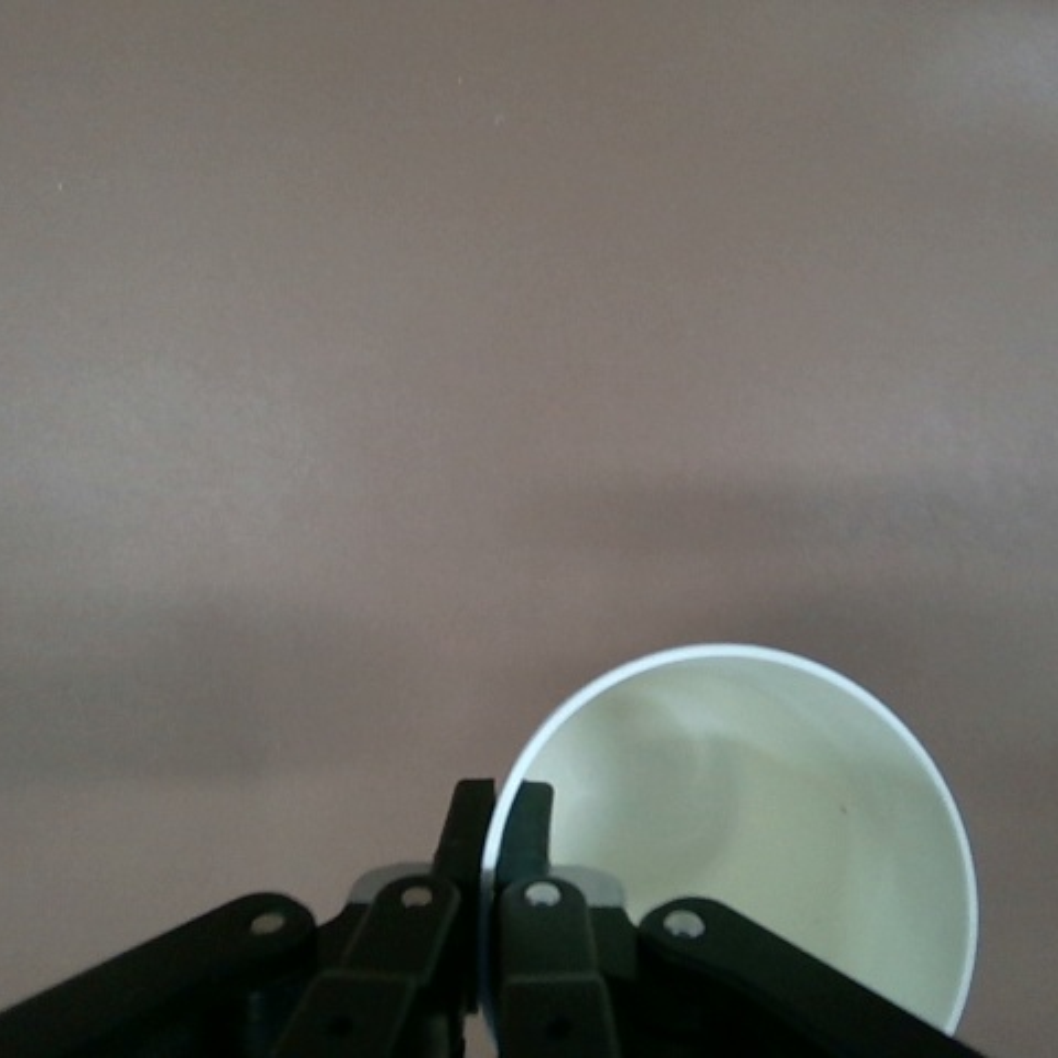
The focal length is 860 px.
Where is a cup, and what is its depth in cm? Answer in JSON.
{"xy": [730, 772], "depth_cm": 19.9}
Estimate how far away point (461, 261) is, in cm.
35.0
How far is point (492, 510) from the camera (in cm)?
35.8
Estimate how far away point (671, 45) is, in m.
0.353
